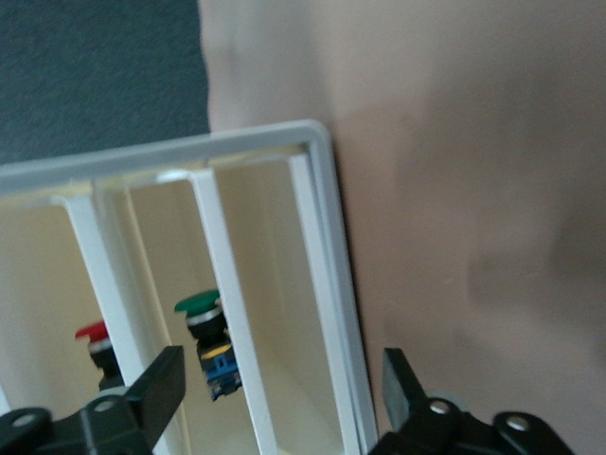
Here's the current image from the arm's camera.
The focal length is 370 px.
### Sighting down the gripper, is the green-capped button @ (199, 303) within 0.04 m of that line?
No

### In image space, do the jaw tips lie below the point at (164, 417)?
No.

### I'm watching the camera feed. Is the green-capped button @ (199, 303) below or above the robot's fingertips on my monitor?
The green-capped button @ (199, 303) appears above the robot's fingertips in the image.

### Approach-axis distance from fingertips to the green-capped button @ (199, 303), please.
11.2 cm or so.

